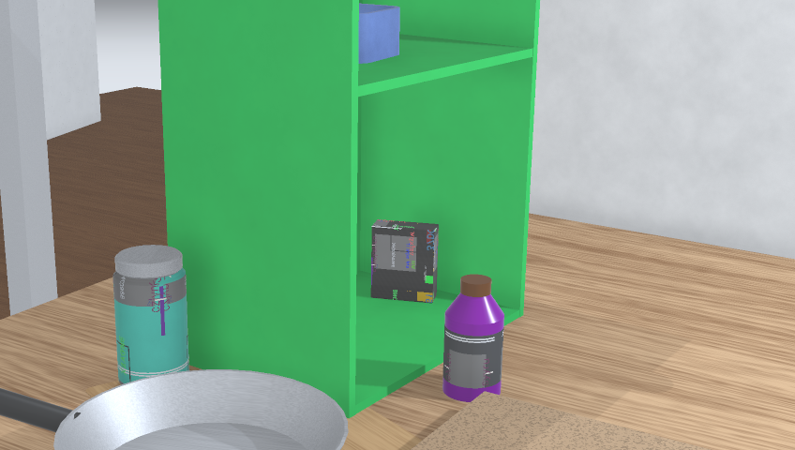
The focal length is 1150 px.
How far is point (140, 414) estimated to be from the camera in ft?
3.40

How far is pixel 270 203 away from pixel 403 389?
232mm

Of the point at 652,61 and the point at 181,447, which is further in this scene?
the point at 652,61

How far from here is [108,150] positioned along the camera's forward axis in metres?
5.45

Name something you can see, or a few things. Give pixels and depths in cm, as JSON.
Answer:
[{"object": "bottle", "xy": [472, 341], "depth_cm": 110.3}]

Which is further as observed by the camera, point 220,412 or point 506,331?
point 506,331

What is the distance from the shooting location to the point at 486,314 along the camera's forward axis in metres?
1.10

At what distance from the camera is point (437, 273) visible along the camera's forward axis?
1.40 m

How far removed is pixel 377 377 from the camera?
1.15 m

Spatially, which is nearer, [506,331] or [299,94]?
[299,94]

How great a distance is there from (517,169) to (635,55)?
0.42 meters

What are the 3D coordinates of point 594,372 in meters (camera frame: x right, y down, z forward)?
(0.204, 0.153, 1.195)

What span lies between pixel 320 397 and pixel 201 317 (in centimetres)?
20.0

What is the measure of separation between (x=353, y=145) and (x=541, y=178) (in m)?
0.78

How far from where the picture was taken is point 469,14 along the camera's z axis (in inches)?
50.74

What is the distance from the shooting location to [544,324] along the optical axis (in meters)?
1.32

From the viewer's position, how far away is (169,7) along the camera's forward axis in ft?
3.59

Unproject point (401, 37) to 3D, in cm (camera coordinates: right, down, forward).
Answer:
(0.5, -21.3, 131.4)
